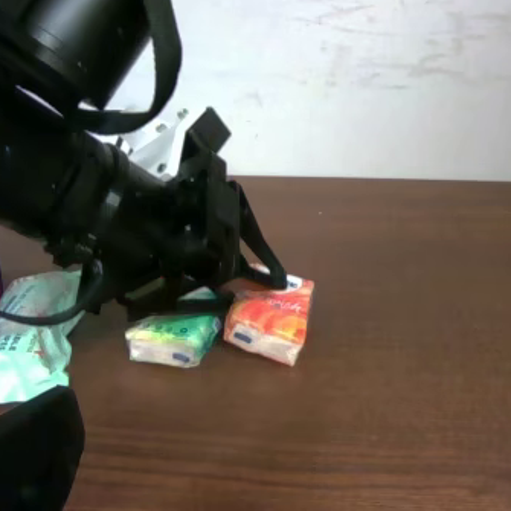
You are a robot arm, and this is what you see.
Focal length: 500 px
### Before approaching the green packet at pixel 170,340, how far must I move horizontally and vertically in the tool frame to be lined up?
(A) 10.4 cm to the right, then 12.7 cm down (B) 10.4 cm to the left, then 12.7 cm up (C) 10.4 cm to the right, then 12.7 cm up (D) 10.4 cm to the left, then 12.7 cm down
(D)

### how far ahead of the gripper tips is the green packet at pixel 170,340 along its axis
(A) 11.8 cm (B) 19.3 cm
(B)

